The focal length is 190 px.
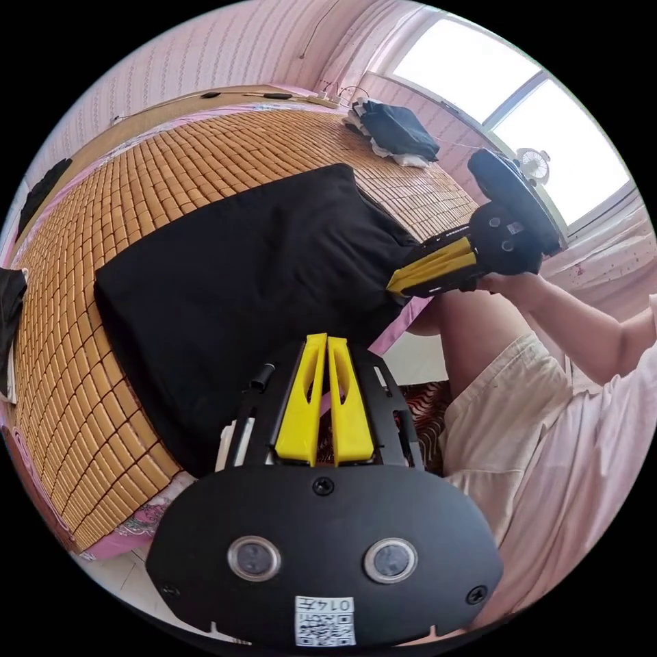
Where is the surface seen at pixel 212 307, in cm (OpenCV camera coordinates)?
(-13.7, -3.1, 19.4)

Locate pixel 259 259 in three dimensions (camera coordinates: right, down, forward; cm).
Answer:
(-9.5, -9.8, 22.9)

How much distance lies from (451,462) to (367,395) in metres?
0.26

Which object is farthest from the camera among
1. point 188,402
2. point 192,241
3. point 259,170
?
point 259,170

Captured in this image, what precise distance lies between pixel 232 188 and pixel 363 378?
379 millimetres

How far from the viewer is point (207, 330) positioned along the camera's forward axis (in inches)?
7.31

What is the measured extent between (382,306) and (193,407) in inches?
10.77

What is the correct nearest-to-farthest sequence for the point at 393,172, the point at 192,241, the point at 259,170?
1. the point at 192,241
2. the point at 259,170
3. the point at 393,172

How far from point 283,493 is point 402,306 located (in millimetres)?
305

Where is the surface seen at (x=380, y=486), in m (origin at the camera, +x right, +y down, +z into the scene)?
(0.014, 0.044, 0.045)

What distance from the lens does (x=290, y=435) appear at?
6.5cm

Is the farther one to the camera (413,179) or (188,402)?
(413,179)

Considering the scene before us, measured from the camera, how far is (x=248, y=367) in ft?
0.63

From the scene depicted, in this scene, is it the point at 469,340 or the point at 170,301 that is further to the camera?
the point at 469,340

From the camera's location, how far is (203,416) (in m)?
0.16

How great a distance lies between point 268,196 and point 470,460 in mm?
498

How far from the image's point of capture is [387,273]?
0.970ft

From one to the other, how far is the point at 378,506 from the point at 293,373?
66mm

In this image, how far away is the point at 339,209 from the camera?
0.997 ft

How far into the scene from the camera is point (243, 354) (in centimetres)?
19.3

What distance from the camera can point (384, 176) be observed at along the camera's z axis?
41.9 cm

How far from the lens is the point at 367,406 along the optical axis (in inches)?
3.01

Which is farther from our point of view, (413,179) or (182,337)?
(413,179)
